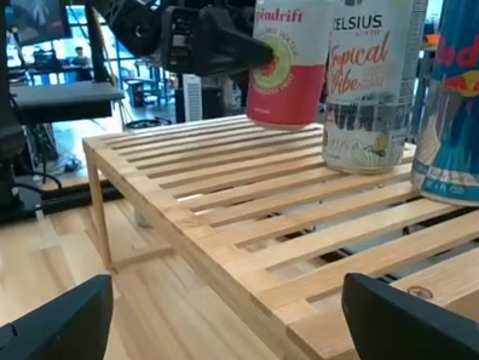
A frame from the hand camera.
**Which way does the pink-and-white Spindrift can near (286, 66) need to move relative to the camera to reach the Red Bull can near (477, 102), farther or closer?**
closer

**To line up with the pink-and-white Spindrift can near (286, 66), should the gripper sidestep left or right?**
right

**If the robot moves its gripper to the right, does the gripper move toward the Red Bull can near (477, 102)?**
Yes

